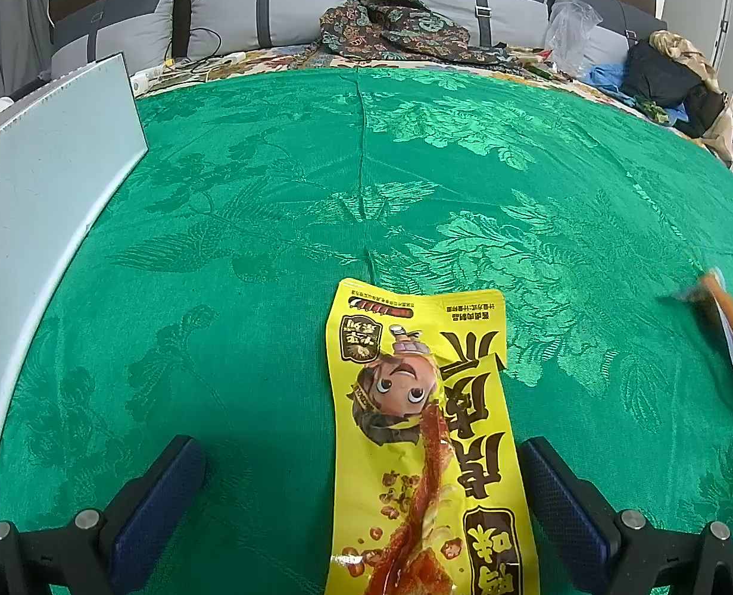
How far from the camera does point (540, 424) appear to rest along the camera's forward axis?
0.374ft

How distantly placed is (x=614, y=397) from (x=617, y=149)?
0.322m

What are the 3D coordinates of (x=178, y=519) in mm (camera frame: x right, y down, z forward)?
(-52, 60, 78)

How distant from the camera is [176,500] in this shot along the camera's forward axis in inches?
3.13

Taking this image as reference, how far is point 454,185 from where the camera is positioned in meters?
0.214

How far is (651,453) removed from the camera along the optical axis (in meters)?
0.103

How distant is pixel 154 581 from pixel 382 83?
44.8 cm

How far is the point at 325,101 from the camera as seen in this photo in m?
0.316

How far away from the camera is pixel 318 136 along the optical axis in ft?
0.849

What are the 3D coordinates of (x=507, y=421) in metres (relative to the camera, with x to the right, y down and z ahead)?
(0.046, 0.040, 0.109)

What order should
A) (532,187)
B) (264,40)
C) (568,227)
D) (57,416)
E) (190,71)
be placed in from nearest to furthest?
(57,416) → (568,227) → (532,187) → (190,71) → (264,40)

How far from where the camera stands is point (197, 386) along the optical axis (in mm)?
122

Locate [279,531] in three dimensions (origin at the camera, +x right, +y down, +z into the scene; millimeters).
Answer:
(-26, 68, 90)

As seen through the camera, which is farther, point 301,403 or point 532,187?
point 532,187

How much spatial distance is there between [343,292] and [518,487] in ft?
0.324

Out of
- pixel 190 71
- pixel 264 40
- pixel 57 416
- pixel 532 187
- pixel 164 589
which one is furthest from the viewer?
pixel 264 40

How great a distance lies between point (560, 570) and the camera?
7.9 centimetres

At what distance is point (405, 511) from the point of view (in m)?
0.089

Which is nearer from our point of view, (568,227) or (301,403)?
(301,403)

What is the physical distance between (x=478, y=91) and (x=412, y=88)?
86 millimetres

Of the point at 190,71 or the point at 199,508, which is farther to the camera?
the point at 190,71

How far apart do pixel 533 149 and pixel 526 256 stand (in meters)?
0.152

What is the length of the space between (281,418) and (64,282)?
0.160m
